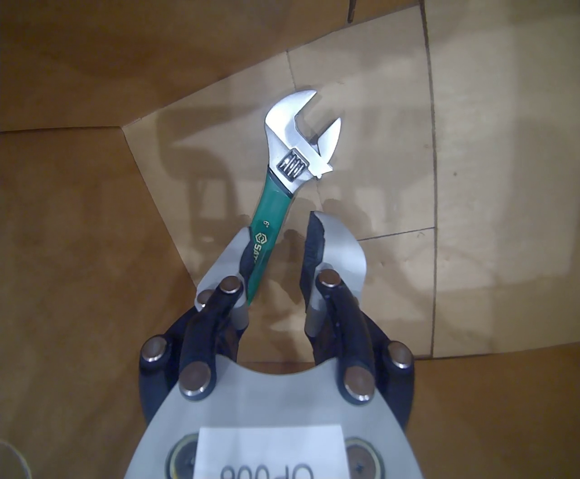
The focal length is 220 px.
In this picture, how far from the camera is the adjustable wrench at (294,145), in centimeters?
~11.5 cm
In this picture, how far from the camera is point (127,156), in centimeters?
~14.0 cm
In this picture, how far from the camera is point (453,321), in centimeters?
~14.6 cm
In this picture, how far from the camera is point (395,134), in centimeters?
~11.0 cm
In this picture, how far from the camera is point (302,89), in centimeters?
~11.0 cm
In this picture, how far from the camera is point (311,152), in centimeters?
~11.5 cm
